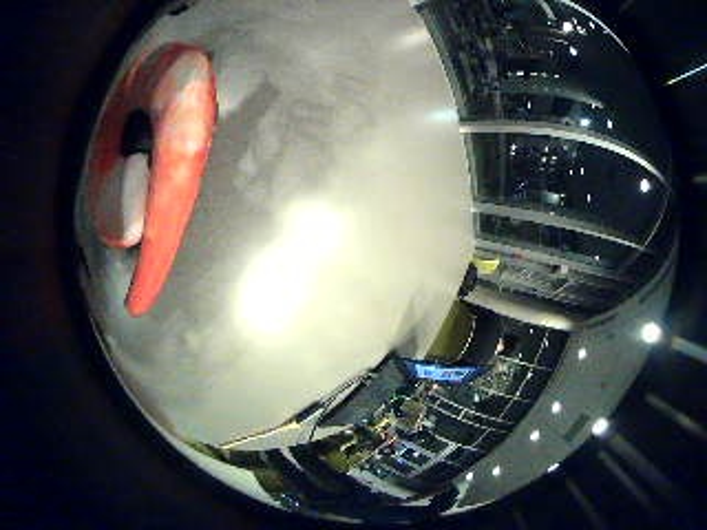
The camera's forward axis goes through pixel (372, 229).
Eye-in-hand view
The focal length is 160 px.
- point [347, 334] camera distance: 20.9 centimetres
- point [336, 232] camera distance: 16.9 centimetres
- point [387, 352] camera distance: 31.8 centimetres
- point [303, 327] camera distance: 15.4 centimetres
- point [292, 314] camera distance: 14.3 centimetres
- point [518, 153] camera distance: 254.1 centimetres
